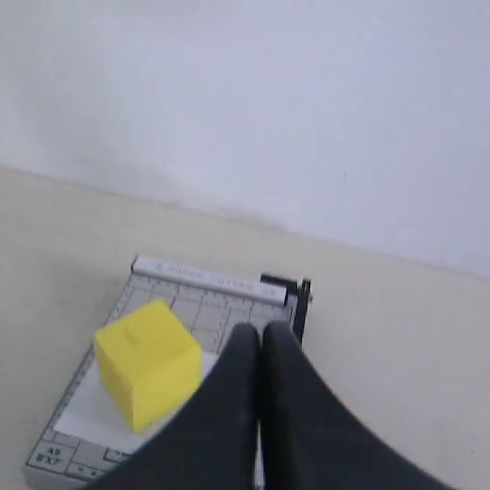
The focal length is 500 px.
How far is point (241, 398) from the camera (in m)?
0.084
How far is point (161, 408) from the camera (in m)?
0.406
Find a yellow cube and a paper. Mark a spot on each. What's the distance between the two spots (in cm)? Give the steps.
Yellow cube: pixel (147, 354), depth ≈ 38.6 cm
Paper: pixel (90, 418), depth ≈ 40.6 cm
Offset in the image plane ≈ 7.4 cm
Depth offset = 40.6 - 38.6 = 2.0 cm
Distance = √(offset in the image plane² + depth offset²) = √(7.4² + 2.0²) = 7.7 cm
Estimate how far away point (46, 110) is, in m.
0.636
